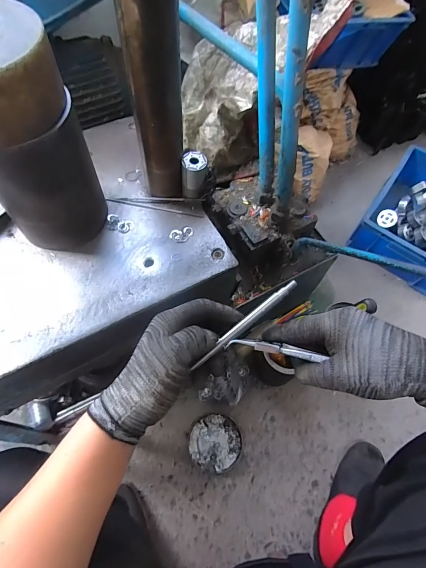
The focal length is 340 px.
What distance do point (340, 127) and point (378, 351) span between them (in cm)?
108.0

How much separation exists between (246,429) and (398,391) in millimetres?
570

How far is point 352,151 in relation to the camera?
1.250m

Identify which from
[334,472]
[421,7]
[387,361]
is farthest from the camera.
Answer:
[421,7]

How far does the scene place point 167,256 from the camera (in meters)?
0.502

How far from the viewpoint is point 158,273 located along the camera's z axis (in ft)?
1.599

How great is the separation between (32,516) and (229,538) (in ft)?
1.901

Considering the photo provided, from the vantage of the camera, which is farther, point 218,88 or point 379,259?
point 218,88

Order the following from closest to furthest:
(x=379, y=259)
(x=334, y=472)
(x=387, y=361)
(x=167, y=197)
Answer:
(x=387, y=361) < (x=379, y=259) < (x=167, y=197) < (x=334, y=472)

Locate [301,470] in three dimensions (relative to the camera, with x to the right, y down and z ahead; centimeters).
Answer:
(20.1, 42.5, 76.5)

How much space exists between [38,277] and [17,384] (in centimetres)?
14.8

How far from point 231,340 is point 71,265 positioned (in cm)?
27.6

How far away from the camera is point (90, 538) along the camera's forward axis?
11.60 inches

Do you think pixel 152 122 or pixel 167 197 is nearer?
pixel 152 122

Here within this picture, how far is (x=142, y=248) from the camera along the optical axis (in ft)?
1.657

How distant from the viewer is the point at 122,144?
1.992 feet

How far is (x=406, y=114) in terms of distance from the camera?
3.910 feet

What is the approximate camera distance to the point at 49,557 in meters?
0.265

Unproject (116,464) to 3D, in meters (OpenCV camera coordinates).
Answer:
(-0.087, 0.163, 0.303)

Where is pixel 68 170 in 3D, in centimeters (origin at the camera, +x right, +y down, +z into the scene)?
(-17.3, -13.6, 40.3)

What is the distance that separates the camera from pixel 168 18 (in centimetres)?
33.9

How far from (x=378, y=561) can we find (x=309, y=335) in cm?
30.5

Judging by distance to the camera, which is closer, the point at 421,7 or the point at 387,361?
the point at 387,361
